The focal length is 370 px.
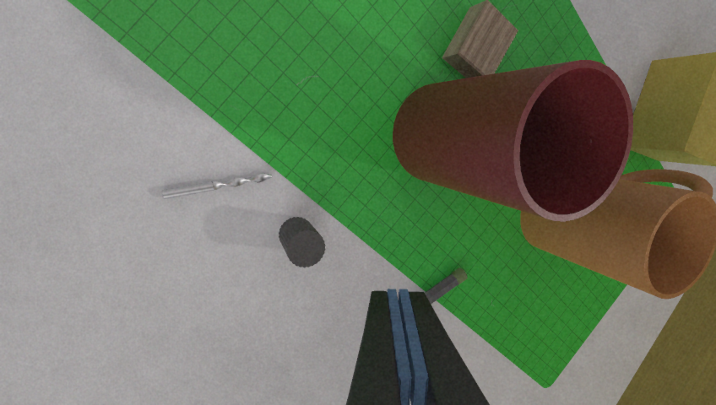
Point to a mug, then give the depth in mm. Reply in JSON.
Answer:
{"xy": [554, 144], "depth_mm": 201}

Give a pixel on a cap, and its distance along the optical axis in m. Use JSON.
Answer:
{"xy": [301, 242], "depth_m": 0.206}

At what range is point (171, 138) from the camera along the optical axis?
7.85 inches

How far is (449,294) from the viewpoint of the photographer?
29.0 cm

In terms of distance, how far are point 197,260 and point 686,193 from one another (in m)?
0.290

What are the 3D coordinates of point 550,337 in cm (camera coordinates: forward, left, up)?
(34.3, -18.1, -12.7)

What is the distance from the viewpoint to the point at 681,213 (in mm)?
245

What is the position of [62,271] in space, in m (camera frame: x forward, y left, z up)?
(0.195, 0.158, -0.037)

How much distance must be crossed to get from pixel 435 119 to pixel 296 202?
0.098 metres

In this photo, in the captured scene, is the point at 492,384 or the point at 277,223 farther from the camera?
the point at 492,384

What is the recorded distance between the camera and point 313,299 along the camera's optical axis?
250mm

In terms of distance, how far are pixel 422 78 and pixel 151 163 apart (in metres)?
0.172

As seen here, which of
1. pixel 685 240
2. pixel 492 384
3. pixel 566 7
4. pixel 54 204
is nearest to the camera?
pixel 54 204

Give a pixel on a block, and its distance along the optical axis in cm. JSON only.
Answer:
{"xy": [480, 41], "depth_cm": 22.9}

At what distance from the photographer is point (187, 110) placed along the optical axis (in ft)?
0.653

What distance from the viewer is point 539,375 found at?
1.146 feet

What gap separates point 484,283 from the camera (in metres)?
0.300

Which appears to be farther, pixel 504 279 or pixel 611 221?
pixel 504 279

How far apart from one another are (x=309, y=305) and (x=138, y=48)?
0.179m

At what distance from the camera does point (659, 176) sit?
27.7 cm
